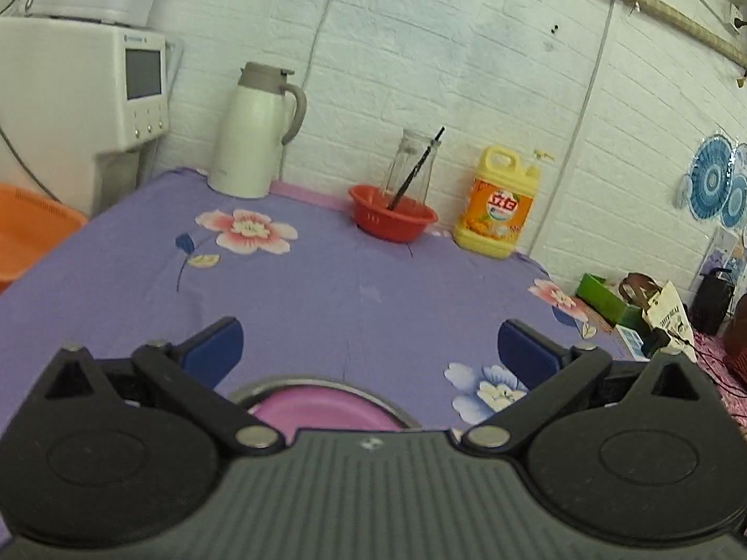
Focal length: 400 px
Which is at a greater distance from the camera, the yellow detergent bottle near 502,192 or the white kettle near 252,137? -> The yellow detergent bottle
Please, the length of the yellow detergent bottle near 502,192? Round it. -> 0.23 m
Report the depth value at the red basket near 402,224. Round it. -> 0.71 m
